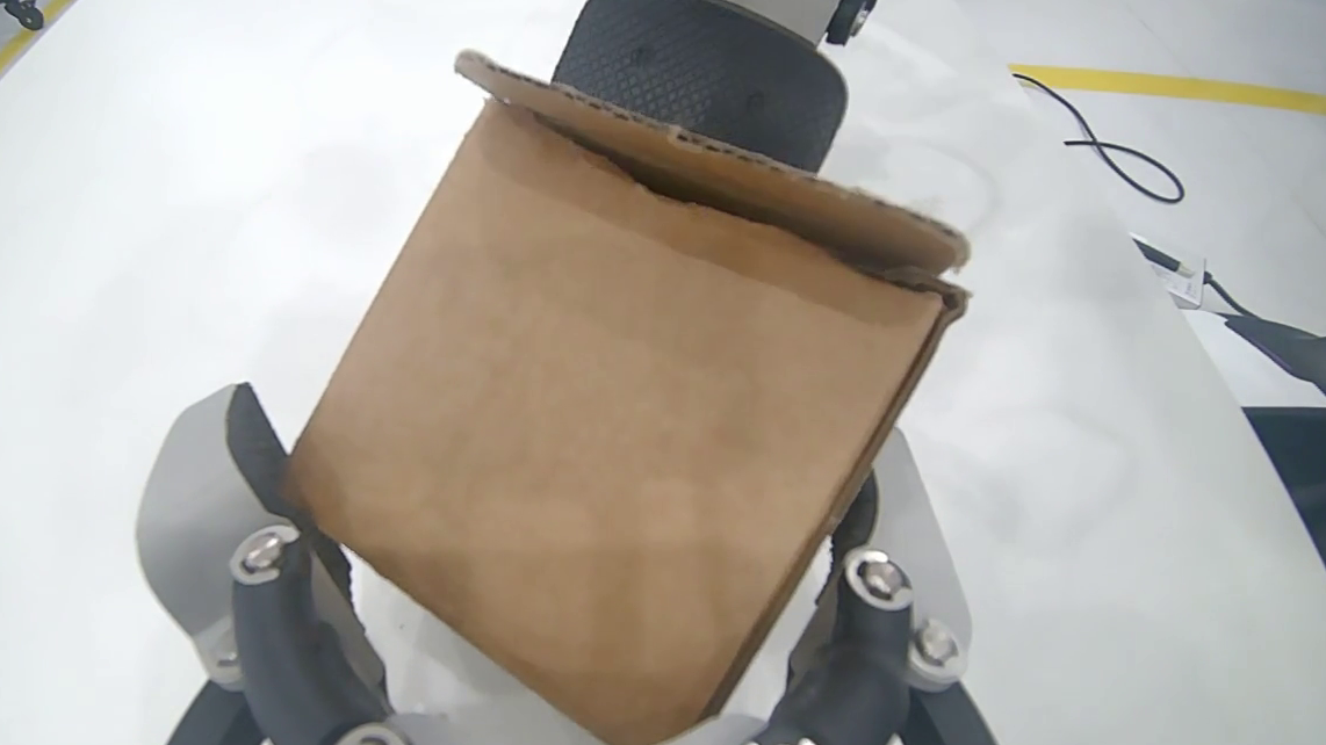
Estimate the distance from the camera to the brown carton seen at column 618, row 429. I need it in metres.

0.089 meters

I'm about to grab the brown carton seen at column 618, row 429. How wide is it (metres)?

0.084 meters

